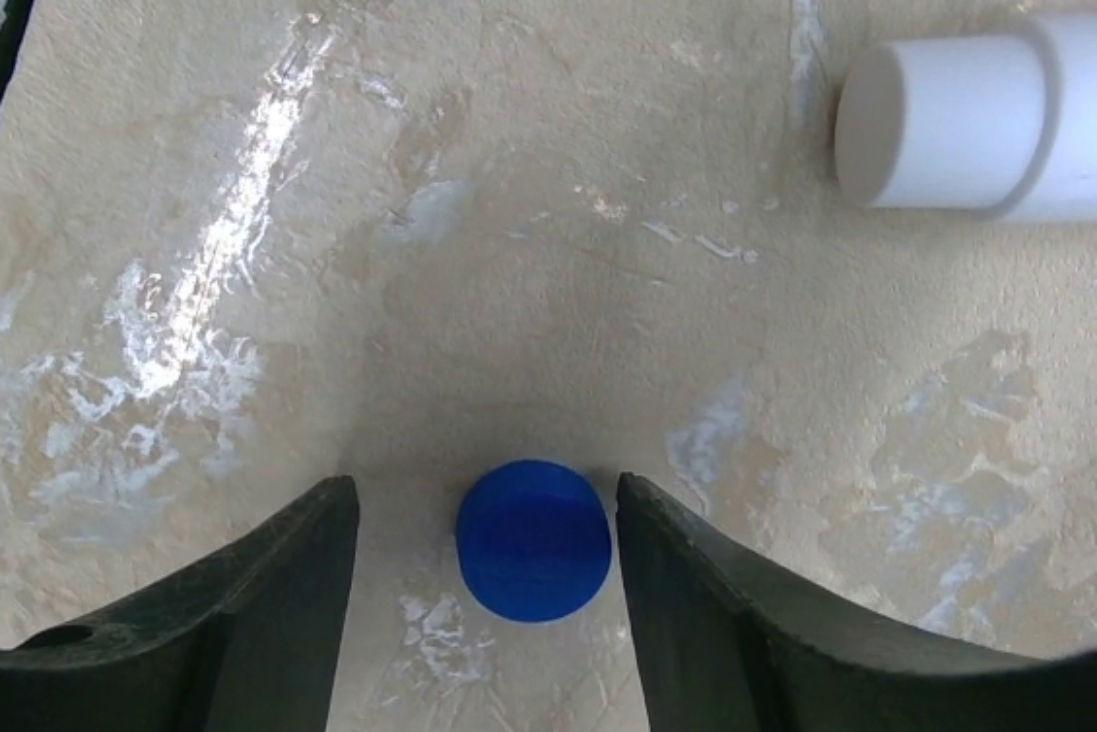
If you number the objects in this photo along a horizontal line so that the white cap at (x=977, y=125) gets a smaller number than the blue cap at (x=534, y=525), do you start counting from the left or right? Right
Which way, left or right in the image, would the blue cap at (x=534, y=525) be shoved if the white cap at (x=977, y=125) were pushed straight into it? Left
